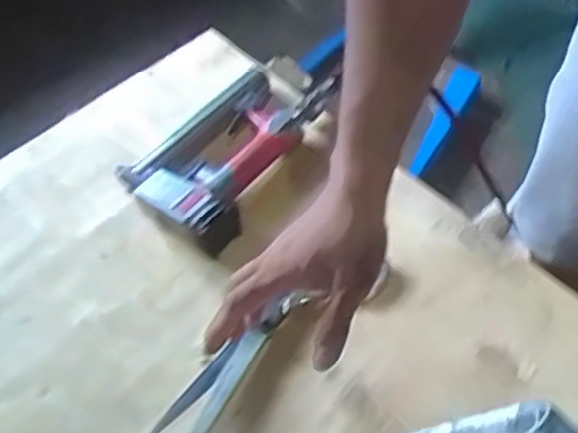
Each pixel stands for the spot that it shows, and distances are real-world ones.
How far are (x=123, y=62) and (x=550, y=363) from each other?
4.748ft

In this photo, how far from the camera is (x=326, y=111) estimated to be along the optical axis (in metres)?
0.725

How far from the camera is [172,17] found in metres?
1.740

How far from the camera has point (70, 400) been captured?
0.592 meters

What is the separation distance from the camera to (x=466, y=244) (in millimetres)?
609

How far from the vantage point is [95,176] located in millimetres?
739

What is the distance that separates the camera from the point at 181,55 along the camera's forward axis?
0.825m

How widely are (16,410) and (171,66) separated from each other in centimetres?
41.7

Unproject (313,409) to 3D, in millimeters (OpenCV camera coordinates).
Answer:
(24, 162, 549)

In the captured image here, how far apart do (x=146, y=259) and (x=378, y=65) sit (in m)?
0.365

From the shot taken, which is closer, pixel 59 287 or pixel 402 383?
pixel 402 383

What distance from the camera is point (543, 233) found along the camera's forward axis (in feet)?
1.954

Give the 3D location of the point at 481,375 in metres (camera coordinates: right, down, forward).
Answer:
(0.165, 0.136, 0.533)

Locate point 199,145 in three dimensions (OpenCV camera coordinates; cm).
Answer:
(-8.8, -7.5, 72.4)

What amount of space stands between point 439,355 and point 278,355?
0.457 ft

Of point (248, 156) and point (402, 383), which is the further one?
point (248, 156)

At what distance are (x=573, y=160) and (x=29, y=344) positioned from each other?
1.666ft

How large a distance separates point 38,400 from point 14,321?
0.090 metres

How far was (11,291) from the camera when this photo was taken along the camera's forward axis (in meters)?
0.674

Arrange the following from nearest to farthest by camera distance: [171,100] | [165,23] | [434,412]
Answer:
[434,412]
[171,100]
[165,23]

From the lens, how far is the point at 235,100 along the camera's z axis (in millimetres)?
733

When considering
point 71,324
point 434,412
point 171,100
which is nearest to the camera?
point 434,412
